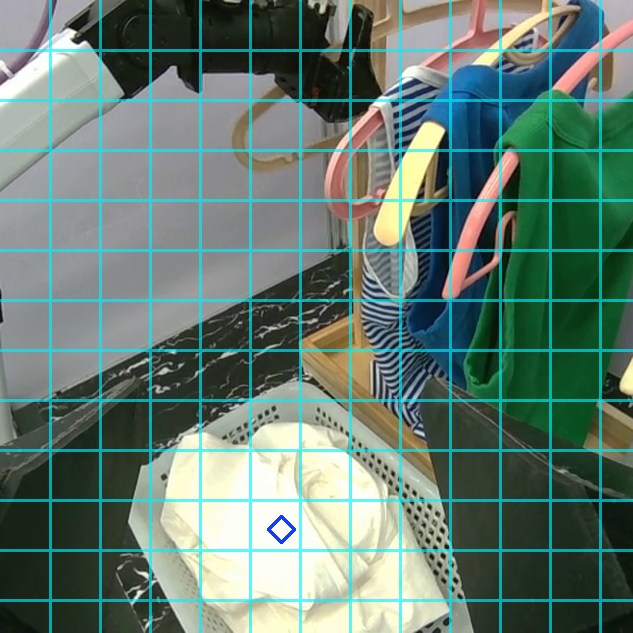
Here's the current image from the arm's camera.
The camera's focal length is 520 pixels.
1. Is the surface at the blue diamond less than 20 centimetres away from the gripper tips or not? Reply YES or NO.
NO.
